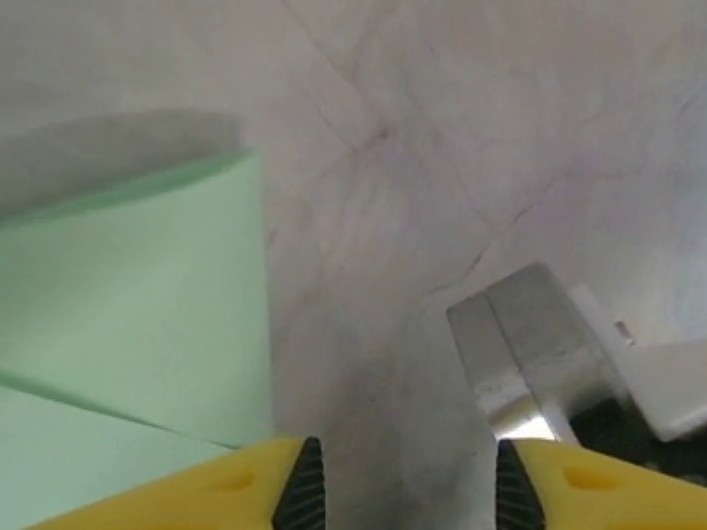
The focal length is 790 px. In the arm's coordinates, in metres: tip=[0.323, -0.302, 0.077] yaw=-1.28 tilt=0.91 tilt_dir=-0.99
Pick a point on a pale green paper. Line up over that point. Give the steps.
Pale green paper: pixel (117, 302)
Going straight down, the gripper lands at: (117, 341)
Error right in the picture ≈ 0.001 m
Error up in the picture ≈ 0.006 m
Picture right, in the arm's axes = (cos(yaw), sin(yaw)) = (cos(-1.28), sin(-1.28)) = (0.287, -0.958)
Picture up, in the arm's axes = (-sin(yaw), cos(yaw)) = (0.958, 0.287)
Move = error right × picture right + error up × picture up = 0.001 × (0.287, -0.958) + 0.006 × (0.958, 0.287) = (0.006, 0.001) m
New position = tip + move = (0.323, -0.302) + (0.006, 0.001) = (0.329, -0.301) m
Distance to move = √(0.006² + 0.001²) = 0.006 m
Lined up already (within 0.02 m)? 0.006 < 0.02, so yes
